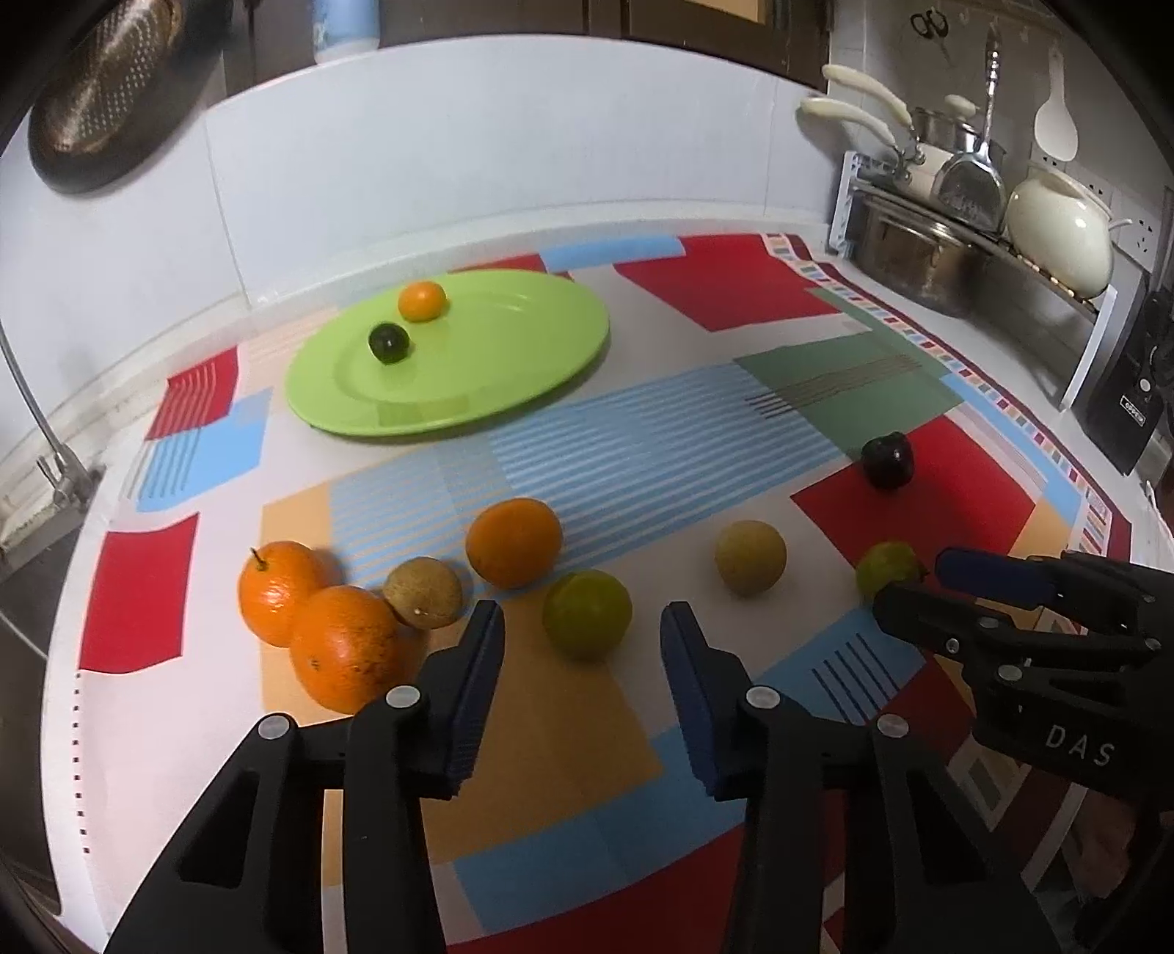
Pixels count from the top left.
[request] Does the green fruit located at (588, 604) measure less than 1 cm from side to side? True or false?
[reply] false
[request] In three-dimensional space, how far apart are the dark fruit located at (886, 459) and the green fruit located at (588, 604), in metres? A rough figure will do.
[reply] about 0.17 m
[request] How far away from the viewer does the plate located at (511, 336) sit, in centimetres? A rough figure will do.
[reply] about 29 cm
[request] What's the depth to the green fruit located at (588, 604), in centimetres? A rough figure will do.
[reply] about 14 cm
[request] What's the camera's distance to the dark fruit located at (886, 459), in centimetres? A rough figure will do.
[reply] about 19 cm
